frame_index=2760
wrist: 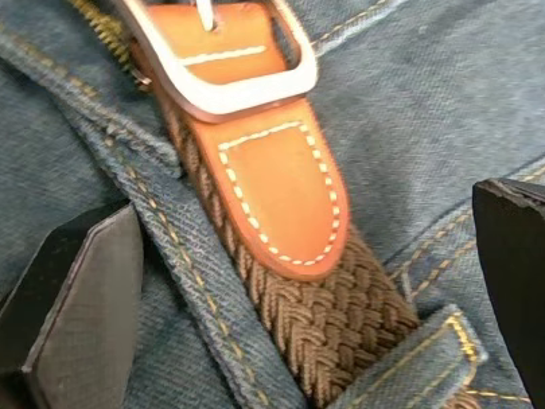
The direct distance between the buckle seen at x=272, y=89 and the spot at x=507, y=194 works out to 5cm.
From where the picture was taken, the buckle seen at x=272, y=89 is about 10cm away.
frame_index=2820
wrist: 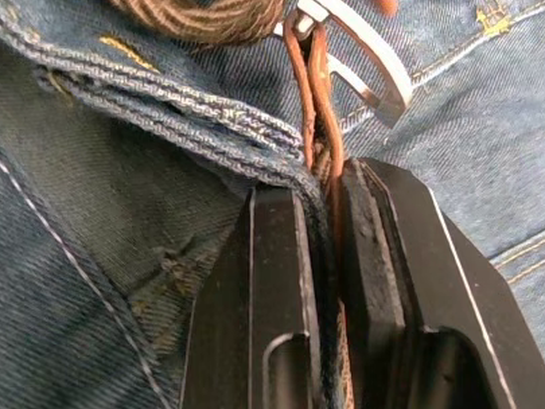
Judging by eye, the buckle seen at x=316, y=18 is 9cm from the camera.
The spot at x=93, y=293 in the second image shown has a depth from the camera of 11cm.
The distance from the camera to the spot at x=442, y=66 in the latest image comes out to 18cm.
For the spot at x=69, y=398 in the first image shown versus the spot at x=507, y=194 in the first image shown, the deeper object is the spot at x=507, y=194 in the first image shown.
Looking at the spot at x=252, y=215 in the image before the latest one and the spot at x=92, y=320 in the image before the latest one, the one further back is the spot at x=252, y=215 in the image before the latest one.
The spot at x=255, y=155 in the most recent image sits 9cm from the camera.
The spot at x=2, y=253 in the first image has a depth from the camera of 10cm.
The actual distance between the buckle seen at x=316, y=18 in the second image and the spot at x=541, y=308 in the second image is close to 14cm.
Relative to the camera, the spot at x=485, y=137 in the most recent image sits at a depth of 18cm.
